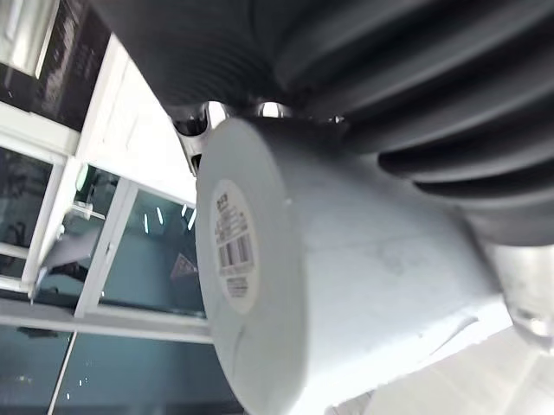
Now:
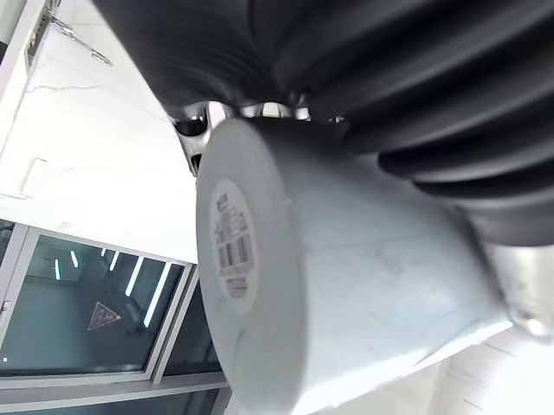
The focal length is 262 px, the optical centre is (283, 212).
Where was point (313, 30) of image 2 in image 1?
on the gripper
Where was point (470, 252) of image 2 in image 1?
moved
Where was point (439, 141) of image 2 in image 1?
on the gripper
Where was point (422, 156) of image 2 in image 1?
on the gripper
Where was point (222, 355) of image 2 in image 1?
on the gripper
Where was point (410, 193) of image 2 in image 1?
moved
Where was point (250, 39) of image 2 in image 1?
on the gripper
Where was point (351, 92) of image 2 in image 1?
on the gripper
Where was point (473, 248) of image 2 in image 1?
moved
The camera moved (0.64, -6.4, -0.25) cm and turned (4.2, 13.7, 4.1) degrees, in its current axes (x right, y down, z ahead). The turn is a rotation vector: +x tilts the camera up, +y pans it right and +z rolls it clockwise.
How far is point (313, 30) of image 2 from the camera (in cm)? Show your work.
Same point in image 1: it moves with the camera, so can't triangulate
Depth by eye ≈ 5.3 cm
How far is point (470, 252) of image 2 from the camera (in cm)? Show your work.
Same point in image 1: it moved, so can't triangulate
Depth by eye ≈ 7.6 cm
